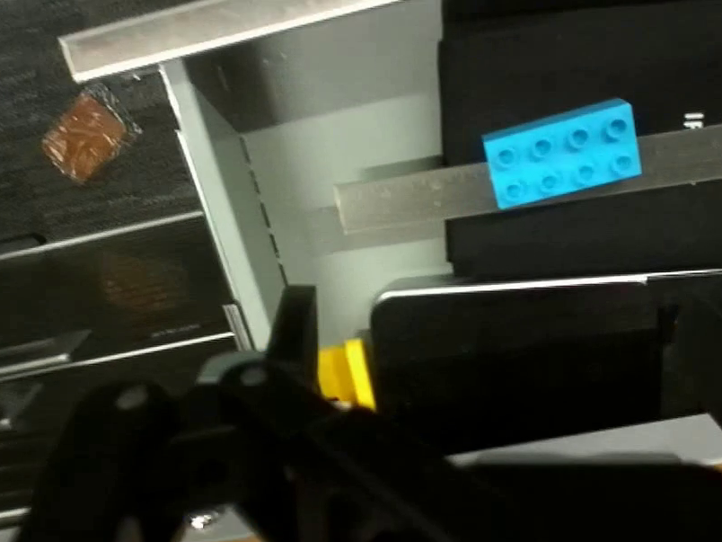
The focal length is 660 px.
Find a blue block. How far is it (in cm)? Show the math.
Location: (566, 154)
Endpoints: (490, 172), (636, 134)
Apparent span = √((636 - 490)² + (172 - 134)²) = 151 px
Physical span ≈ 6.5 cm
Depth = focal length × physical span / apparent span = 660 × 6.5 / 151 = 28.4 cm
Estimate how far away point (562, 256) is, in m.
0.346
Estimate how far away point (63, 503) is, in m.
0.083
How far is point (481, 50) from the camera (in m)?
0.305
